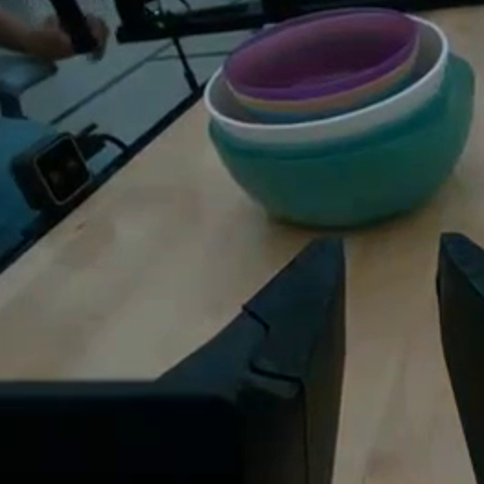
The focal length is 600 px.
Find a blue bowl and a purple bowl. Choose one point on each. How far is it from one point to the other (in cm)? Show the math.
Blue bowl: at (348, 183), depth ≈ 32.7 cm
Purple bowl: at (324, 52), depth ≈ 41.5 cm
Gap in the image plane ≈ 8.8 cm
Depth gap = 41.5 - 32.7 = 8.8 cm
Total distance = √(gap in the image plane² + depth gap²) = √(8.8² + 8.8²) = 12.4 cm
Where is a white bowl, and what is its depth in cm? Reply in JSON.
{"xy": [341, 127], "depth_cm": 30.6}
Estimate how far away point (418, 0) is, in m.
0.734
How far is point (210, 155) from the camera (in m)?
0.490
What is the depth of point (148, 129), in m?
0.569
